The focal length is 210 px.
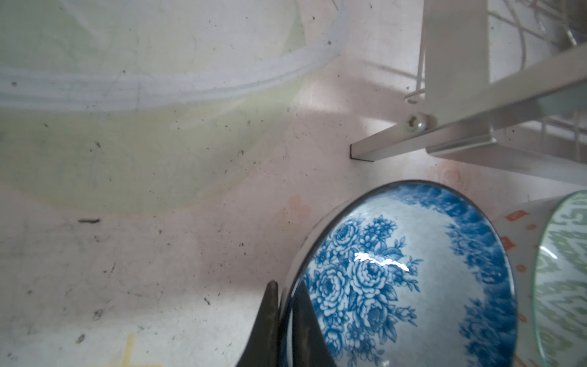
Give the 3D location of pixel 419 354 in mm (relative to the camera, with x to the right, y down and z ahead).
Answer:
(78, 97, 120)

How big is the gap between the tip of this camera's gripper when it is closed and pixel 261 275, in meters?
0.034

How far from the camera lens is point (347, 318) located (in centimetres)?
12.4

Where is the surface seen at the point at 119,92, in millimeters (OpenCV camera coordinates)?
(-90, -43, 112)

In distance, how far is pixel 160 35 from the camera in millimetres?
120

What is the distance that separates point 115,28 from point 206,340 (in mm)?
169

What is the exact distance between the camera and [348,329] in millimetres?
123

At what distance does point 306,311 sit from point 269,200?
2.61 inches

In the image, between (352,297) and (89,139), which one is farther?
(352,297)

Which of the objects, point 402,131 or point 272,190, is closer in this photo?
point 402,131

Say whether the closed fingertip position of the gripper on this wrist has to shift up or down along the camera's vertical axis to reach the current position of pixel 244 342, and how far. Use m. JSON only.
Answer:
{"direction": "down", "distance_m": 0.039}

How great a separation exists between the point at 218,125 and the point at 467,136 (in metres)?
0.126

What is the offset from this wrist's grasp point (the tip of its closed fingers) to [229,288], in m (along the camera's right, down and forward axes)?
(-0.032, 0.010, 0.026)

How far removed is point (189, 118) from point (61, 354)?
4.87 inches

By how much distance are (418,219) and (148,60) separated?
17.1cm

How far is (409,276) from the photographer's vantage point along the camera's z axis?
0.130 m

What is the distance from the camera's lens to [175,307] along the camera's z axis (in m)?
0.112

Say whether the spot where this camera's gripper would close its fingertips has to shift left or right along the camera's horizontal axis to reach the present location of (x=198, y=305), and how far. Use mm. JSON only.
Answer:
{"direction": "left", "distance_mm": 48}

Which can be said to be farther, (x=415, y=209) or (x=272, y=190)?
(x=272, y=190)

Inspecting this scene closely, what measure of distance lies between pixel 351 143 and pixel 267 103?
0.065 m

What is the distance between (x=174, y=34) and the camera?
122 mm

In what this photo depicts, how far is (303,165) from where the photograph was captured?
0.137 m

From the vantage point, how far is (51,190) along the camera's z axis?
3.98 inches

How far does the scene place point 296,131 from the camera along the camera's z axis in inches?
5.42

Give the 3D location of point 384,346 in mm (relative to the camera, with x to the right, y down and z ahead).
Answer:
(60, 96, 124)
